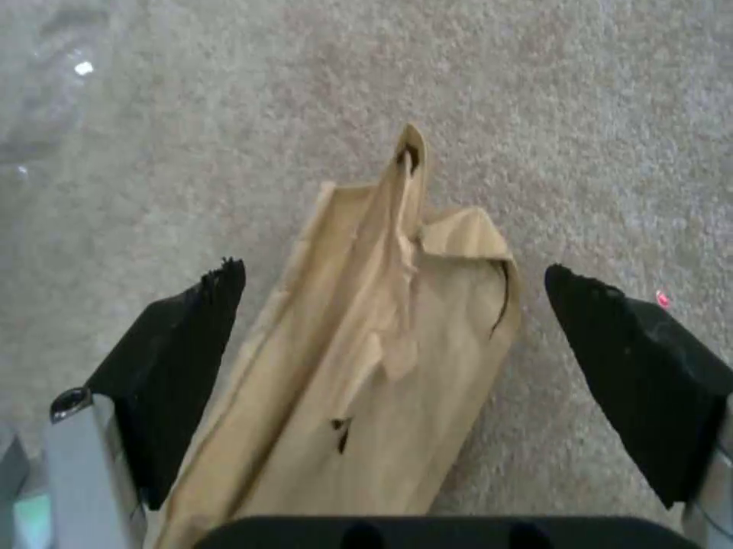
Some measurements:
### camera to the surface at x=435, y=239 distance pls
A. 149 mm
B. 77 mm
A

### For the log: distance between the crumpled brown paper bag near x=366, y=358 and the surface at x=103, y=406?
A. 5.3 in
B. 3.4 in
B

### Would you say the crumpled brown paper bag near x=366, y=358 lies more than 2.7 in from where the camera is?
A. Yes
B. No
A

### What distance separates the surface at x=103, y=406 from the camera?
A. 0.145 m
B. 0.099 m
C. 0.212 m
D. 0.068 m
D

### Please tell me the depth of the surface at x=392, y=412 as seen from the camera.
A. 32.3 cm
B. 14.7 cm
B

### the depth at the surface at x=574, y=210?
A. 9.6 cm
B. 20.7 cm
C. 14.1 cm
B

